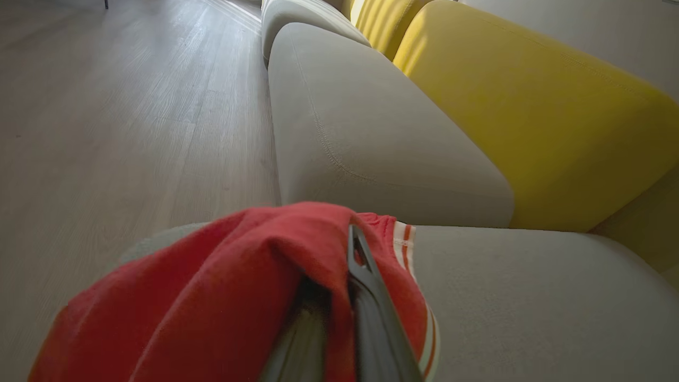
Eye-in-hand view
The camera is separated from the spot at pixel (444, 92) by 101.0 cm.
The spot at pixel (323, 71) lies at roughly 78.6 cm from the camera.
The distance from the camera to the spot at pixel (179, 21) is 174.4 cm.
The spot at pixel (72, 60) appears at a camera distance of 102.9 cm.
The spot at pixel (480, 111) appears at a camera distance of 86.0 cm.
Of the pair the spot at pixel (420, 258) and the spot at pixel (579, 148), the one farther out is the spot at pixel (579, 148).
